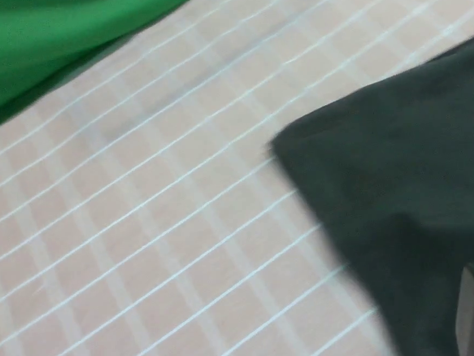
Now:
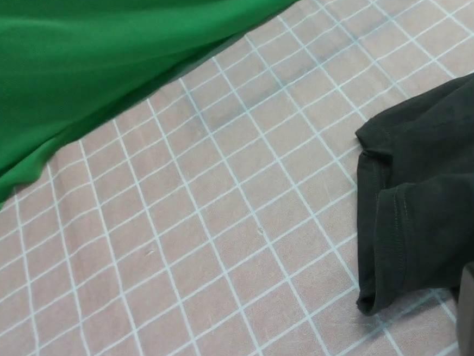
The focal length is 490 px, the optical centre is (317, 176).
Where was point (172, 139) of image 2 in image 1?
[60, 155]
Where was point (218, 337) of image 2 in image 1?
out of view
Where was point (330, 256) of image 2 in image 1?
[248, 283]
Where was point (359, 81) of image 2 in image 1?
[268, 86]
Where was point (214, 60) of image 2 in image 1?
[105, 62]
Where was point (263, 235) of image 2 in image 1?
[172, 262]
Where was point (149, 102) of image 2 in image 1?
[30, 113]
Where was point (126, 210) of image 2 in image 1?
[9, 242]
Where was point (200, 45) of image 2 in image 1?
[87, 46]
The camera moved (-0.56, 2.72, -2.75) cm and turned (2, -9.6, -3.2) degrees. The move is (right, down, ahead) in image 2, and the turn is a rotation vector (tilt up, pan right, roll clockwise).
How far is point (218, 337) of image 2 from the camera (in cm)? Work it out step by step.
Match in image 1: out of view, so can't triangulate
Depth ≈ 41.5 cm
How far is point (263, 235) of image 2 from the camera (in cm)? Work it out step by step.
Match in image 1: (172, 262)
Lens distortion: small
Corrected for the turn = (172, 262) rotated by (-2, 9.6, 3.2) degrees = (252, 271)
Shift in y = 271 − 235 = 36 px
Pixels from centre = 271 − 176 = 95 px
Depth = (focal length × move down − pixels from centre × move ahead) / shift = (490 × 2.72 − 95 × (-2.75)) / 36 = (1332.8 − (-261.25)) / 36 = 1594.05 / 36 = 44.3 cm
